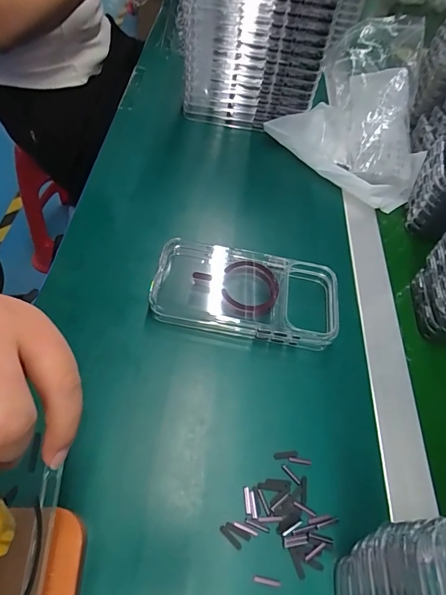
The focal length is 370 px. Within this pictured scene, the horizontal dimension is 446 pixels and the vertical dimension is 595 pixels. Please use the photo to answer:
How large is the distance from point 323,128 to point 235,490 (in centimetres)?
44.3

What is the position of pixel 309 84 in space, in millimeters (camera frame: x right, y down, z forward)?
(105, -259, 449)

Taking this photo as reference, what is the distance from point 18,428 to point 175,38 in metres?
0.700

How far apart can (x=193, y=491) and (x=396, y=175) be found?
0.419 m

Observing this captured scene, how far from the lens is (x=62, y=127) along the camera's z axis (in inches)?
27.09

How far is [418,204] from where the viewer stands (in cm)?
43.1

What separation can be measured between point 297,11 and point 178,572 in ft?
1.663

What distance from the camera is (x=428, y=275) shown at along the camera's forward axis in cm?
36.7

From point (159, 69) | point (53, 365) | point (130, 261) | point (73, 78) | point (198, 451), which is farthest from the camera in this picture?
point (73, 78)

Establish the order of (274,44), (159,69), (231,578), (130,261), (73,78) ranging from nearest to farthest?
(231,578) → (130,261) → (274,44) → (159,69) → (73,78)

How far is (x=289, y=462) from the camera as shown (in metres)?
0.278

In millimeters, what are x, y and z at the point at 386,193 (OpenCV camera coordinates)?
(205, -131, 465)

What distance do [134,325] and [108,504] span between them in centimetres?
13.9

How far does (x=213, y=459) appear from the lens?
275 millimetres

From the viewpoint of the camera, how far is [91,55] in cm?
71.7

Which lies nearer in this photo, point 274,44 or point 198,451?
point 198,451

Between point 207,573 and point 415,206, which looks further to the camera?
point 415,206

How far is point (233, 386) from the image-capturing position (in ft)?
1.028

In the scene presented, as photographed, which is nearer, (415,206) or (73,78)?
(415,206)

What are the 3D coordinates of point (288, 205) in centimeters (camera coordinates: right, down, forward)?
(9.2, -12.9, 51.7)

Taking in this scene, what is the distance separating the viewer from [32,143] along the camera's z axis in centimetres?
76.1

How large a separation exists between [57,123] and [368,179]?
56.9cm

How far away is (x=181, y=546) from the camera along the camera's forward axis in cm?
24.4
